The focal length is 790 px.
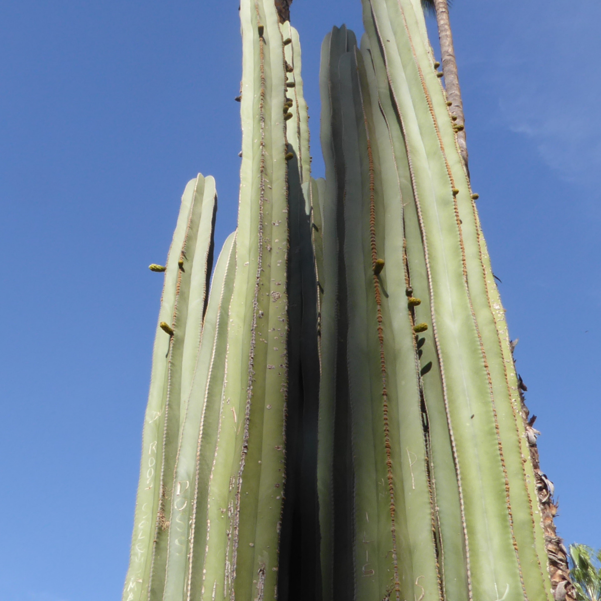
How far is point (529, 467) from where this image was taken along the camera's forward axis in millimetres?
1704

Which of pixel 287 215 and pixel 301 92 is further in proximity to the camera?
pixel 301 92

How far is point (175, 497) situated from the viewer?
199 cm

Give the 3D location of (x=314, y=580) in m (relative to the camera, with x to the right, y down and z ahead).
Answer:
(0.03, 0.71, 1.96)

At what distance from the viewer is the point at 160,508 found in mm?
2100

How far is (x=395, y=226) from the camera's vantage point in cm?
231

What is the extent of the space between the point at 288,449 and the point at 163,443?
406mm

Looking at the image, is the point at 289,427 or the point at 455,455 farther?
the point at 289,427

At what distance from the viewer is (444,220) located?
221cm

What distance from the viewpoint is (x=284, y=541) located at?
1.85 m

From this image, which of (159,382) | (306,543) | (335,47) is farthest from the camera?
(335,47)

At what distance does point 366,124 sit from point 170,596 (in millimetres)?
1609

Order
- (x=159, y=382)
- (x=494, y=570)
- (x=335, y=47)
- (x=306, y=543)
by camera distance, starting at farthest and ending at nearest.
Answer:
(x=335, y=47)
(x=159, y=382)
(x=306, y=543)
(x=494, y=570)

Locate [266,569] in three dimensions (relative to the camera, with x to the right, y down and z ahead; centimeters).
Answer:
(-7, 57, 165)

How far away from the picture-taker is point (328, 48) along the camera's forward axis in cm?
306

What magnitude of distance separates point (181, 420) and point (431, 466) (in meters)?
0.86

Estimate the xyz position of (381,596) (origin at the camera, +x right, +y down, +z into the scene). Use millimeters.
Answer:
(168, 615, 1618)

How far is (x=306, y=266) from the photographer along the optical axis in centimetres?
268

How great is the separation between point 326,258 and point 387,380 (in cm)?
57

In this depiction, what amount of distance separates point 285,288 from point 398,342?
0.35m

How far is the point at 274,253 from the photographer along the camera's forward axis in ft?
7.21

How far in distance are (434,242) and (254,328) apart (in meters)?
0.55
